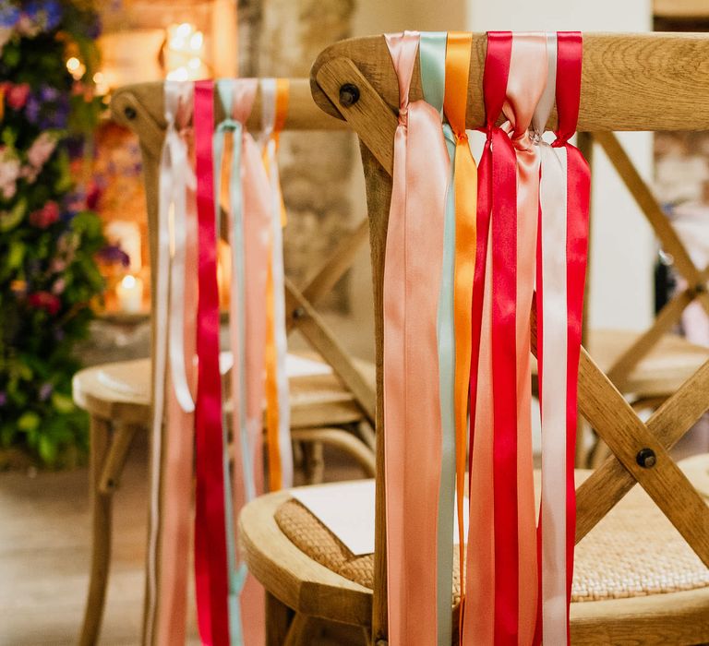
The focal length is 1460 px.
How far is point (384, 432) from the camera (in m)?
1.099
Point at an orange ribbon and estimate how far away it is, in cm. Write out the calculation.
Location: (462, 253)
Edges: (457, 31), (462, 613)
Size in the image = √((462 - 457)² + (613 - 31)²) = 582 px
Real size ≈ 43.2 cm
Depth = focal length × real size / size in the image = 1460 × 43.2 / 582 = 108.4 cm
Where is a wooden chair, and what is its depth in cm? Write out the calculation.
Location: (308, 393)
Edges: (91, 642), (304, 79)
Size in the image = √((304 - 91)² + (642 - 79)²) = 602 px
Real size ≈ 75.7 cm
Depth = focal length × real size / size in the image = 1460 × 75.7 / 602 = 183.6 cm
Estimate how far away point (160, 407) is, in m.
1.590
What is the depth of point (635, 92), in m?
1.059
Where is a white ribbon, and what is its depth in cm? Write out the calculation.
Location: (551, 370)
Edges: (551, 33), (556, 642)
Size in the image = √((556 - 551)² + (642 - 33)²) = 609 px
Real size ≈ 45.9 cm
Depth = focal length × real size / size in the image = 1460 × 45.9 / 609 = 110.0 cm
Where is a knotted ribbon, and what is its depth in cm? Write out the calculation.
Location: (525, 181)
Edges: (525, 33), (525, 642)
Size in the image = 642 - 33 = 609 px
Real size ≈ 45.6 cm
Depth = focal length × real size / size in the image = 1460 × 45.6 / 609 = 109.3 cm
